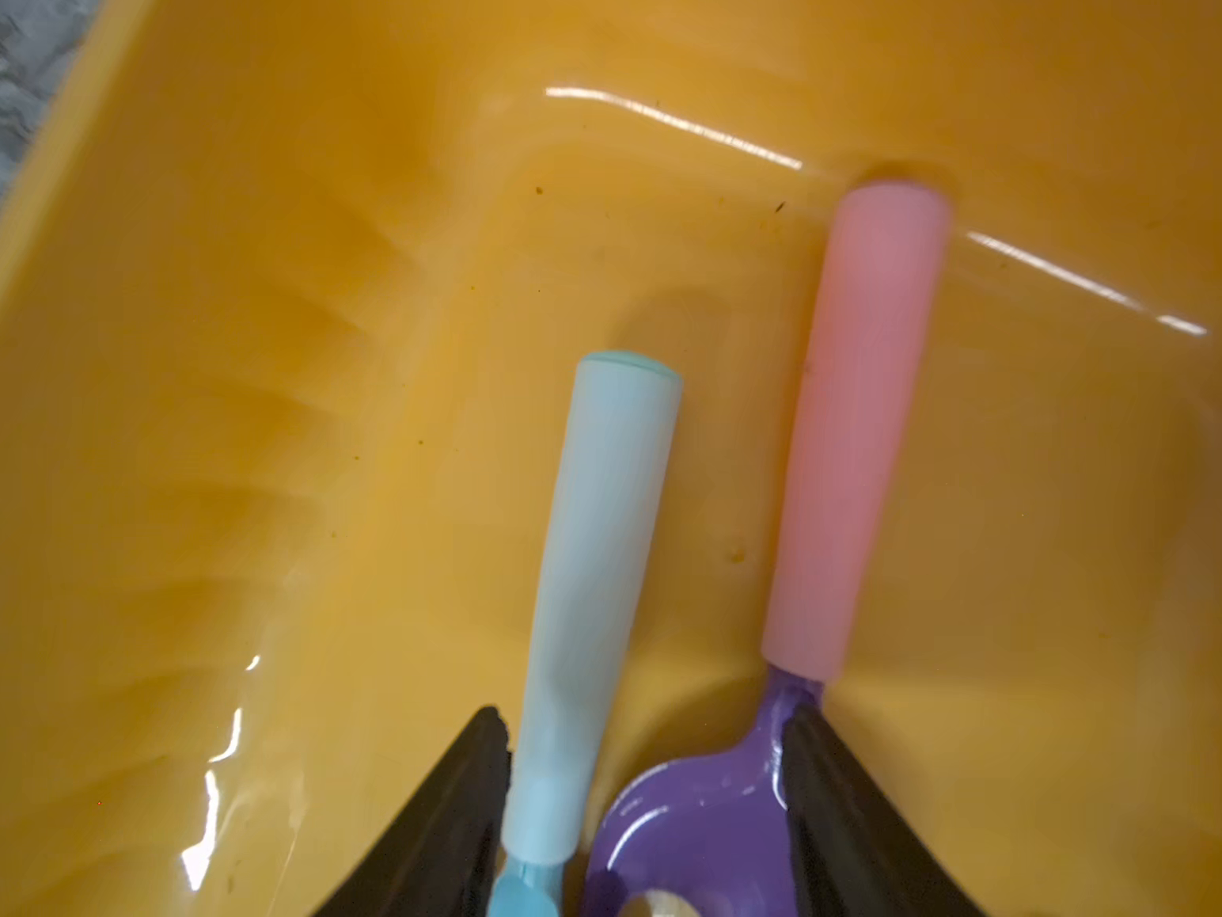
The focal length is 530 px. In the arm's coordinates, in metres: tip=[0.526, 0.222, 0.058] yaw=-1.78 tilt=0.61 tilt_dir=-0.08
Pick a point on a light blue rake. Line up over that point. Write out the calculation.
Light blue rake: pixel (604, 584)
Where the gripper would land: (665, 684)
Offset right in the image ≈ -0.010 m
Offset up in the image ≈ 0.024 m
Image right, in the arm's axes = (cos(yaw), sin(yaw)) = (cos(-1.78), sin(-1.78)) = (-0.208, -0.978)
Image up, in the arm's axes = (-sin(yaw), cos(yaw)) = (0.978, -0.208)
Move = offset right × image right + offset up × image up = -0.010 × (-0.208, -0.978) + 0.024 × (0.978, -0.208) = (0.026, 0.005) m
Target = tip + move = (0.526, 0.222) + (0.026, 0.005) = (0.552, 0.227) m
Distance to move = √(0.026² + 0.005²) = 0.026 m
Lined up before the move (within 0.02 m)? 0.026 ≥ 0.02, so no
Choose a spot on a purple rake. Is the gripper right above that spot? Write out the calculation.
Purple rake: pixel (849, 461)
Where the gripper would land: (665, 684)
Offset right in the image ≈ 0.039 m
Offset up in the image ≈ 0.048 m
Image right, in the arm's axes = (cos(yaw), sin(yaw)) = (cos(-1.78), sin(-1.78)) = (-0.208, -0.978)
Image up, in the arm's axes = (-sin(yaw), cos(yaw)) = (0.978, -0.208)
Move = offset right × image right + offset up × image up = 0.039 × (-0.208, -0.978) + 0.048 × (0.978, -0.208) = (0.039, -0.048) m
Target = tip + move = (0.526, 0.222) + (0.039, -0.048) = (0.565, 0.174) m
Distance to move = √(0.039² + (-0.048)²) = 0.062 m
Lined up (within 0.02 m)? 0.062 ≥ 0.02, so no
